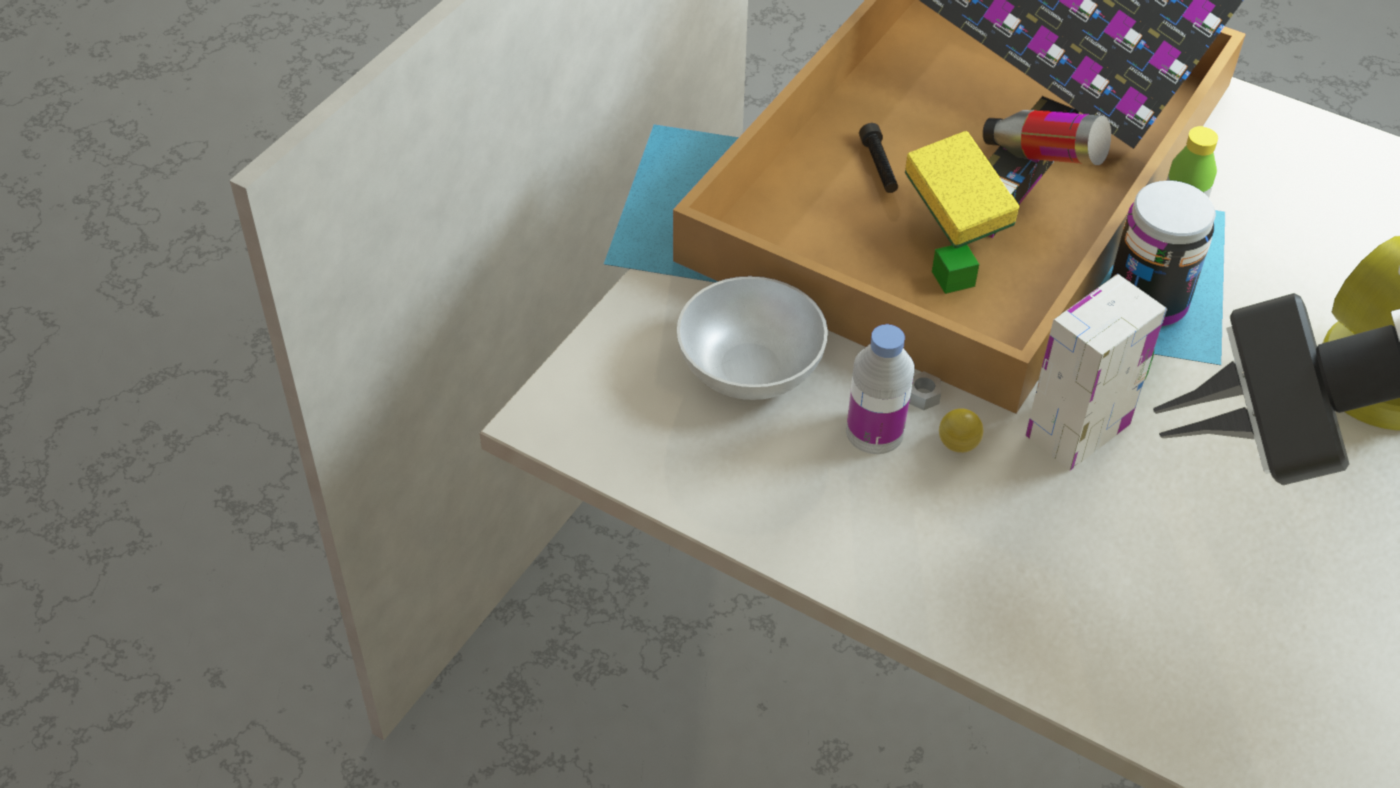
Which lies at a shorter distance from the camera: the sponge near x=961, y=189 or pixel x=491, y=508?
the sponge near x=961, y=189
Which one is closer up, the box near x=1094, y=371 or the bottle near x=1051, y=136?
the box
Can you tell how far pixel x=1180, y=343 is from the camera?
1.78 m
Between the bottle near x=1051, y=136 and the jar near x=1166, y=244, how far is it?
0.20 m
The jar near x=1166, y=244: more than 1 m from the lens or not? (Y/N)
Y
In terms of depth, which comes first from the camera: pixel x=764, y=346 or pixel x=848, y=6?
pixel x=764, y=346
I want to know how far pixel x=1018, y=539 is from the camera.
1.62 m
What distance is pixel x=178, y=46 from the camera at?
3.36 m
